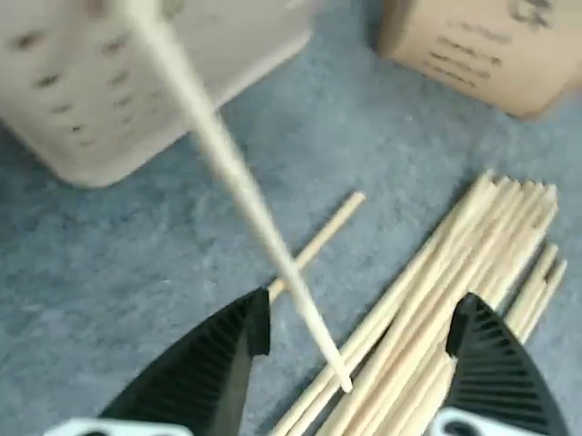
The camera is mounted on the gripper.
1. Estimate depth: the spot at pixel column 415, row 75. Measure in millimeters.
232 millimeters.
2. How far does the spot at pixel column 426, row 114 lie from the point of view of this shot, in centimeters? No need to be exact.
I'd say 23 centimeters.
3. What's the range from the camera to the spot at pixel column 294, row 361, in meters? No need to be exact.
Roughly 0.19 meters.
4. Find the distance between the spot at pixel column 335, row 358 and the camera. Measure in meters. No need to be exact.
That's 0.19 meters.
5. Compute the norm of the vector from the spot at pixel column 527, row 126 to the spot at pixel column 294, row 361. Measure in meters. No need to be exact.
About 0.20 meters.
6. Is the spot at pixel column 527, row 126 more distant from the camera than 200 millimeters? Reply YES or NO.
YES
